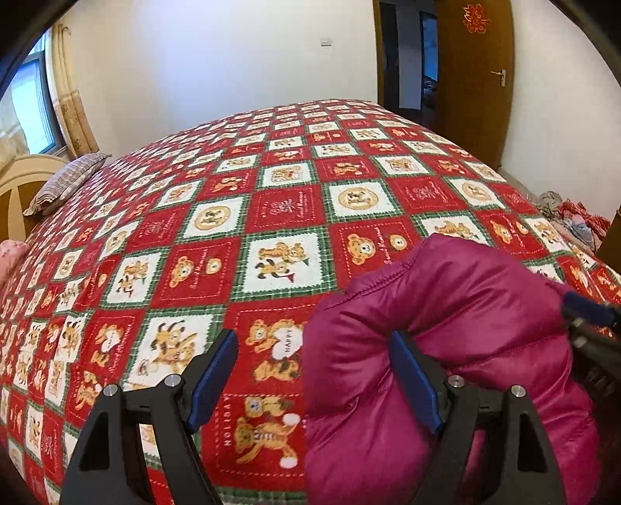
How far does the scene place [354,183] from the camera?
12.75 inches

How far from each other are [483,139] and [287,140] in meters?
2.054

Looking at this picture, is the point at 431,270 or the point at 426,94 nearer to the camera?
the point at 431,270

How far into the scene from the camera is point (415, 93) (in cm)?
292.3

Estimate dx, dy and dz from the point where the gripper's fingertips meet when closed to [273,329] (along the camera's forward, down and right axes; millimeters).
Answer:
(51, 13, -30)

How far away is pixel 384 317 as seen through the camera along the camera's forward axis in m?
0.107

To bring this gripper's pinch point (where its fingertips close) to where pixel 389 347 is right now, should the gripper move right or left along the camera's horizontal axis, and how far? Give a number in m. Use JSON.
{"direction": "right", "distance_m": 0.036}

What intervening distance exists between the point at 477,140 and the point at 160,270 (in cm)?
245.9

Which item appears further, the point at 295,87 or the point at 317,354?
the point at 295,87

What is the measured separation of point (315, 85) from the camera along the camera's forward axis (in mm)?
1562

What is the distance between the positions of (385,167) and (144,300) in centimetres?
38.9

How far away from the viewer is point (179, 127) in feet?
5.016

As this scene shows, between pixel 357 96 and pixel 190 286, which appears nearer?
pixel 190 286

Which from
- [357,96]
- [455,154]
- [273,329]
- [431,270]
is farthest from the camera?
[357,96]

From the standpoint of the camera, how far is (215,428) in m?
0.127

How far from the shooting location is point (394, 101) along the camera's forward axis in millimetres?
2991

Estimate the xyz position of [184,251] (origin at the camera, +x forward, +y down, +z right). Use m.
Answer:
(0.256, -0.019, -0.154)

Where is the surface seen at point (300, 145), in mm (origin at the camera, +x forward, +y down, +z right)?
(468, -264, -26)

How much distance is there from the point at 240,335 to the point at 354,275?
0.112m

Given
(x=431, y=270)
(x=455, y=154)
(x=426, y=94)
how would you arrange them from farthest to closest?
1. (x=426, y=94)
2. (x=455, y=154)
3. (x=431, y=270)

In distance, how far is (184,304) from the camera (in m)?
0.204

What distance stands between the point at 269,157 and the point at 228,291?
0.319 m

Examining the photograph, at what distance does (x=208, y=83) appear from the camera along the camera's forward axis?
134.6 centimetres

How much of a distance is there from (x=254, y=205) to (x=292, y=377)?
0.229 meters

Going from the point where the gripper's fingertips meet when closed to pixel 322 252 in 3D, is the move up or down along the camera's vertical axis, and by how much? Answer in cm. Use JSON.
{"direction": "up", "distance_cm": 4.9}

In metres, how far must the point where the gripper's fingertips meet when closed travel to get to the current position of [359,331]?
0.034

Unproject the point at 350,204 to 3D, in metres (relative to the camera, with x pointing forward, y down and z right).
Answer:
(0.288, -0.078, 0.047)
